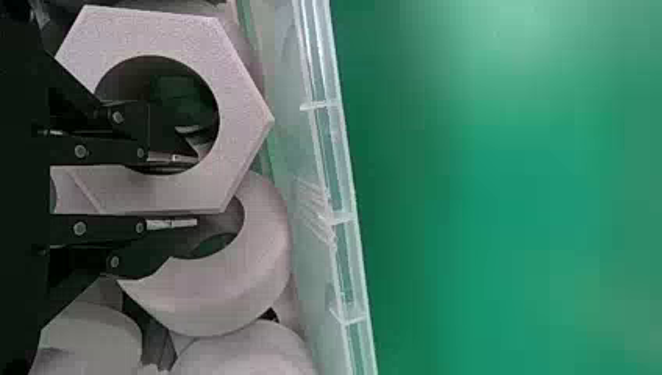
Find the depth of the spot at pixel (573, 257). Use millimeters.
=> Its depth is about 391mm.
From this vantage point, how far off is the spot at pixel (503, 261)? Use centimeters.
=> That's 36.1cm.
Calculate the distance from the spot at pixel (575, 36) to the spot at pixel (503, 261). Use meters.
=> I get 0.244m.
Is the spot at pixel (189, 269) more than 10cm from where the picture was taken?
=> Yep
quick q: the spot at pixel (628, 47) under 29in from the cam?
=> Yep
